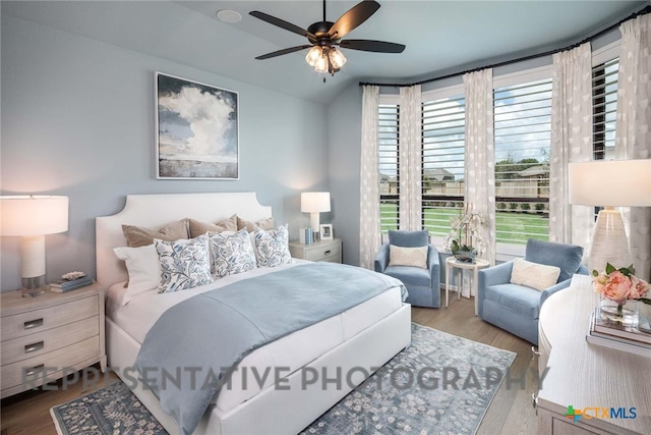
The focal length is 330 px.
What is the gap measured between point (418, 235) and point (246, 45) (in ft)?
10.0

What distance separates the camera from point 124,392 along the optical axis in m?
2.34

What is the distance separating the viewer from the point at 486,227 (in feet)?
13.4

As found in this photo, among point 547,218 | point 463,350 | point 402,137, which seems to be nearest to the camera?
point 463,350

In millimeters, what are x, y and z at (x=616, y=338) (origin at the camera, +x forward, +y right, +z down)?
(1305, 1163, 483)

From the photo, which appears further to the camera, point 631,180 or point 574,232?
point 574,232

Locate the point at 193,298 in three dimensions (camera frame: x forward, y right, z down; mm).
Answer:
(2166, -873, 539)

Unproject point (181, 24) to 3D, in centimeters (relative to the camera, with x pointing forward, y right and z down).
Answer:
(300, -132, -176)

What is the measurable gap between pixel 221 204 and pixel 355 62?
2.45 meters

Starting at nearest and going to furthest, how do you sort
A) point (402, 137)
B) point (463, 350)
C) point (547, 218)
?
point (463, 350) → point (547, 218) → point (402, 137)

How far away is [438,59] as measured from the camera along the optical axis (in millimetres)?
4062

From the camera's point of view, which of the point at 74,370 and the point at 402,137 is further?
the point at 402,137

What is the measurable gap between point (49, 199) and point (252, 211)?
2046 mm

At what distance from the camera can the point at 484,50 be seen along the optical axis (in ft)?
12.5

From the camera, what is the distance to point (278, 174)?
454 centimetres

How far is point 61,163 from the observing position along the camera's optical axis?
2.69m

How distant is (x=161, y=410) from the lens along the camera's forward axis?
195 cm

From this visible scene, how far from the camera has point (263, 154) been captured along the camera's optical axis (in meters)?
4.32

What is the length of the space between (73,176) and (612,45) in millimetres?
4969

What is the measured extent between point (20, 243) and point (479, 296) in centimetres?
412

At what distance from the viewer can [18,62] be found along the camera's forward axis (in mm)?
2463

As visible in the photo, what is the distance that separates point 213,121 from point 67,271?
6.60 feet

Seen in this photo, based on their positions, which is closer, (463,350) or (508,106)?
(463,350)
